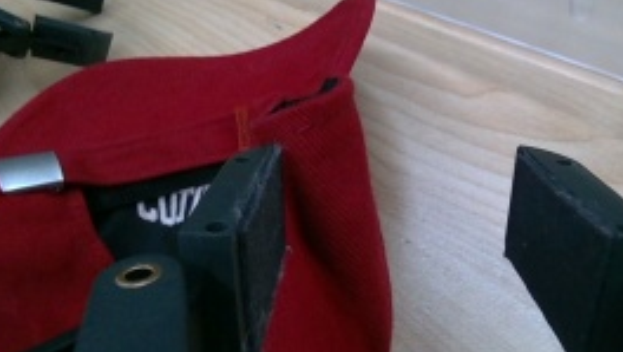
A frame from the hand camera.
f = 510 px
Query: How far back from the lens is pixel column 178, row 10, in centimetres? Roughly is fine. Digits only.
Result: 35
Query: Which has the larger depth value, the silver buckle at pixel column 29, row 171 or pixel column 399, row 277?
Result: silver buckle at pixel column 29, row 171
Query: For this image, determine the depth of pixel column 451, row 235. [centimetres] Roughly is fine. Digits only.
Result: 20
